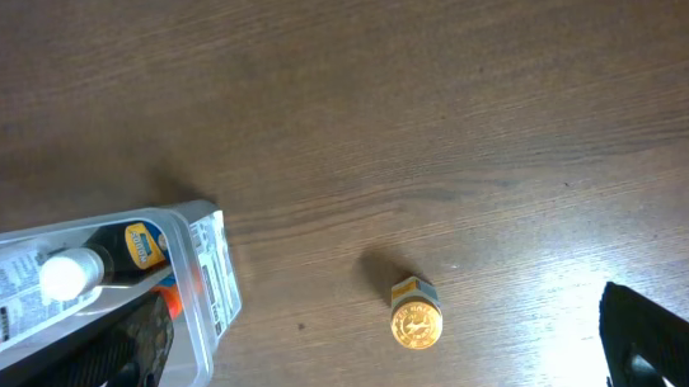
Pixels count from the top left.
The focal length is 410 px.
hand lateral shift for the container near (x=187, y=221): Left 12.7 centimeters
side shift to align with the white cap: Left 18.8 centimeters
gripper advance to level with the container near (x=187, y=221): 17.0 centimeters
fingertip approach offset of the white cap: 13.2 centimeters
